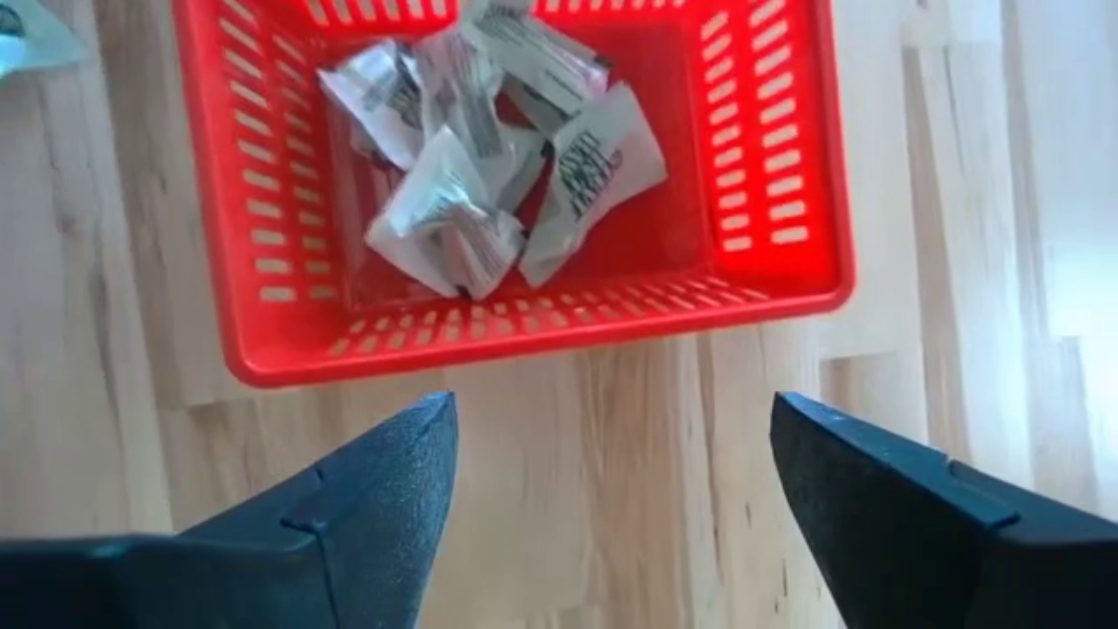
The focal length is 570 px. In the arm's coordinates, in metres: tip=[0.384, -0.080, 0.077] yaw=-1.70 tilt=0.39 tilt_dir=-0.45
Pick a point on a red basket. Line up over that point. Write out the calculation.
Red basket: at (523, 332)
Where the gripper would land: (564, 374)
Offset right in the image ≈ -0.017 m
Offset up in the image ≈ 0.015 m
Image right, in the arm's axes = (cos(yaw), sin(yaw)) = (cos(-1.70), sin(-1.70)) = (-0.129, -0.992)
Image up, in the arm's axes = (-sin(yaw), cos(yaw)) = (0.992, -0.129)
Move = offset right * image right + offset up * image up = -0.017 * (-0.129, -0.992) + 0.015 * (0.992, -0.129) = (0.017, 0.015) m
Goal = tip + move = (0.384, -0.080) + (0.017, 0.015) = (0.401, -0.065) m
Distance to move = sqrt(0.017^2 + 0.015^2) = 0.023 m
Lined up already (within 0.02 m)? 0.023 >= 0.02, so no
